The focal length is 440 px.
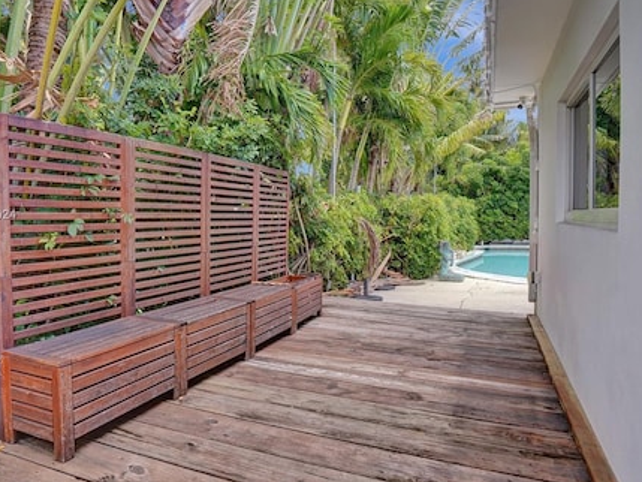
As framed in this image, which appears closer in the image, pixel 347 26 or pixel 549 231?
pixel 549 231

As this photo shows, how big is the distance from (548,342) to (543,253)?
0.99 metres

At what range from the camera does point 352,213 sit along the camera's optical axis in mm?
7391

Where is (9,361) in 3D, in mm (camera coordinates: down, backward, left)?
(610, -2214, 1588)

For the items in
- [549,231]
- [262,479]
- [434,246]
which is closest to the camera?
[262,479]

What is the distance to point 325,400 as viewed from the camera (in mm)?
2932

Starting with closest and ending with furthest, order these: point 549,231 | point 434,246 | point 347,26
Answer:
point 549,231
point 347,26
point 434,246

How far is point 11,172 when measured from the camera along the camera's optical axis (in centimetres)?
224

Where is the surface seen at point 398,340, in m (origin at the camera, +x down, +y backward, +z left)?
(0.94, -4.29, -0.73)

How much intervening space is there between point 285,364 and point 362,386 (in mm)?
727

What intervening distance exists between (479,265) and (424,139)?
575 centimetres

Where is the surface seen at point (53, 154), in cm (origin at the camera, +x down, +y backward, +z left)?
(-49, -242, 153)

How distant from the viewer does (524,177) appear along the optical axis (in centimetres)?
1758

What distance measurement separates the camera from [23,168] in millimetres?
2326

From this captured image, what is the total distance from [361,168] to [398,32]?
3.92 metres

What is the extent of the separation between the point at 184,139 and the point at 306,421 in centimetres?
283

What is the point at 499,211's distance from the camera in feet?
59.8

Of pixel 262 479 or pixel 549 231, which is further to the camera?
pixel 549 231

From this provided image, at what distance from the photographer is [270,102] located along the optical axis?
16.8 feet

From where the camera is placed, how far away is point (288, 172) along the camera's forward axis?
5368mm

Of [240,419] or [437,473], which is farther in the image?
[240,419]

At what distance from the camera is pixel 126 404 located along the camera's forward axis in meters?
2.49

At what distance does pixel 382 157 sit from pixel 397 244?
2.36m
